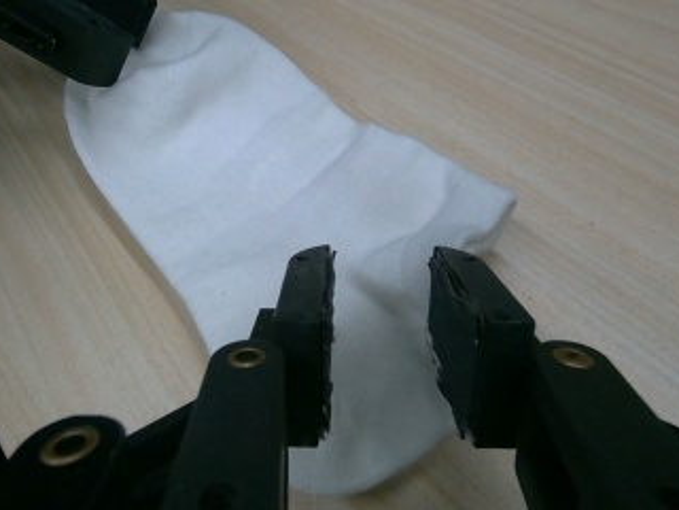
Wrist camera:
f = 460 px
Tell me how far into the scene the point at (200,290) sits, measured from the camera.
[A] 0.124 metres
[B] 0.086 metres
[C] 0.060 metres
[A]
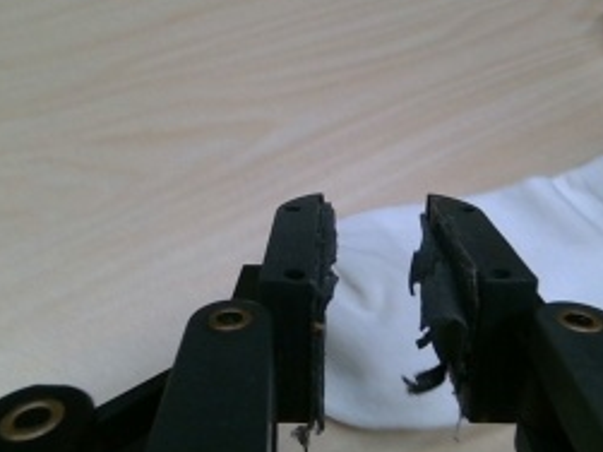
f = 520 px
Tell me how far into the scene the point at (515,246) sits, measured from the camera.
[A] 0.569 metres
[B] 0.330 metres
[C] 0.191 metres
[C]
